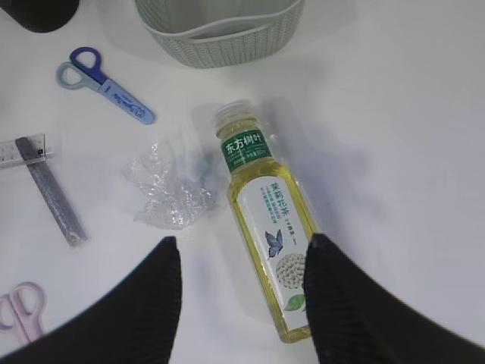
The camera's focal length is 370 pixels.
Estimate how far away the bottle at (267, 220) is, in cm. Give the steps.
Actual span ≈ 5.9 cm
Edge pixels: (240, 231), (307, 206)
Span in pixels = sqrt((307 - 240)^2 + (231 - 206)^2) = 72 px
Depth = focal length * actual span / span in pixels = 370 * 5.9 / 72 = 30.3 cm
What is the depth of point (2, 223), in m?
0.38
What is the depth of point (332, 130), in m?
0.37
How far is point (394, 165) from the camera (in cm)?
35.9
